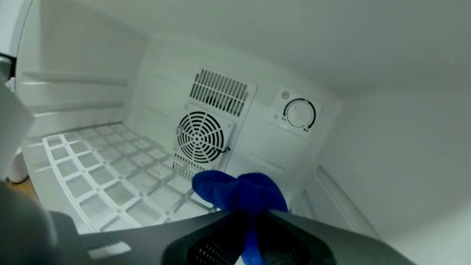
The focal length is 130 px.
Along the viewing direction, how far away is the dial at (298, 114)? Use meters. Looking through the camera, the dial at (298, 114) is about 0.177 meters away.
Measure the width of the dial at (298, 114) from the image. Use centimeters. A grasp on the dial at (298, 114) requires a jaw opening of about 4.7 centimeters.
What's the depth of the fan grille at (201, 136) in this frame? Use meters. Relative to the camera, the fan grille at (201, 136) sits at a depth of 0.189 meters.
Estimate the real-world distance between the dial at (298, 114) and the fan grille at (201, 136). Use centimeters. distance from the dial at (298, 114) to the fan grille at (201, 136) is roughly 14.2 centimeters
